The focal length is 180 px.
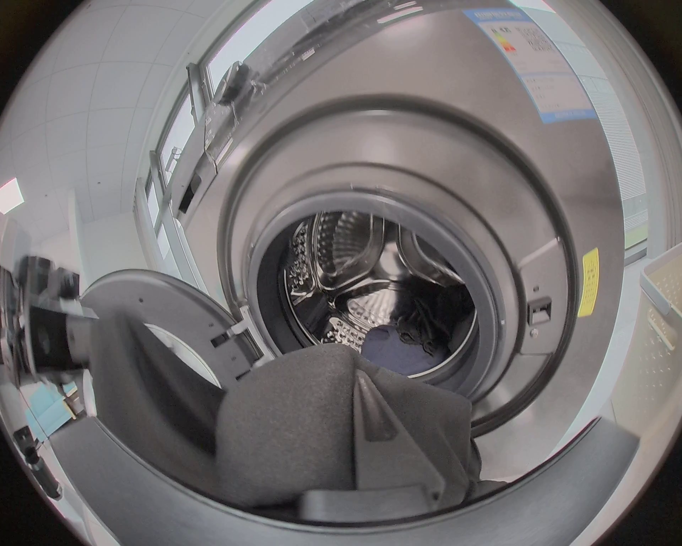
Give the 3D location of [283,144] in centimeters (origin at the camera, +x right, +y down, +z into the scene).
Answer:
(-5.5, -12.2, 15.1)

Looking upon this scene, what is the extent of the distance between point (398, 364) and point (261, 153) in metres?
0.371

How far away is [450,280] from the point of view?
1.234 ft

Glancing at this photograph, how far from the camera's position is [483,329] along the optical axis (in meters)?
0.129

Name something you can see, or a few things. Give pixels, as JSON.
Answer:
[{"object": "garment", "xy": [298, 419]}]

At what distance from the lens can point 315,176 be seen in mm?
154

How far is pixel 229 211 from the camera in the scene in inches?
8.56

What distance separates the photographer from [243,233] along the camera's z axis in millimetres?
224

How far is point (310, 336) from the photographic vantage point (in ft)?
1.142

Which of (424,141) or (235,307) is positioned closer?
(424,141)

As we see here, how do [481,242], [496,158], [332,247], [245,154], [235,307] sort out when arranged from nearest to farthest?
[496,158]
[481,242]
[245,154]
[235,307]
[332,247]

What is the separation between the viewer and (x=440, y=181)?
0.370ft

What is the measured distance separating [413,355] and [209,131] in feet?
1.537

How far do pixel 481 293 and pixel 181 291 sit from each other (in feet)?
1.242

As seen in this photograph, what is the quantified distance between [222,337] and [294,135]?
296 mm

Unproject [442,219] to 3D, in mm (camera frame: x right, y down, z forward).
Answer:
(72, -38, 119)

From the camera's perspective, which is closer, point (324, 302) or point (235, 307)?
point (235, 307)

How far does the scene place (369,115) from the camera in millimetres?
112
